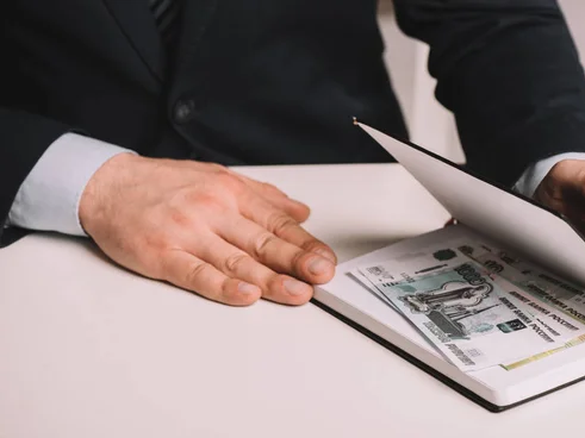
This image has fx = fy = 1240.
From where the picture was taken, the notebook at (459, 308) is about 80.5 centimeters away.
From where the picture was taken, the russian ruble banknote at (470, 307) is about 80.7 centimeters away.
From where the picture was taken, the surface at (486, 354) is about 75.6 centimeters away.
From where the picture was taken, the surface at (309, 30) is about 112.0 centimeters away.
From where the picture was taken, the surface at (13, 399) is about 75.1 centimeters away.
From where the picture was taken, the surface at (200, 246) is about 87.0 centimeters away.
